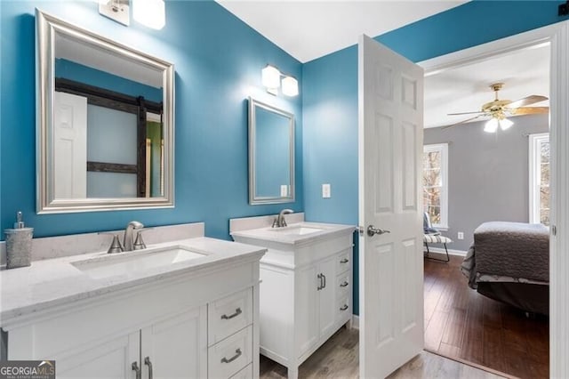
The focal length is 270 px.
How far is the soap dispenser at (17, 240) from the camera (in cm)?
100.2
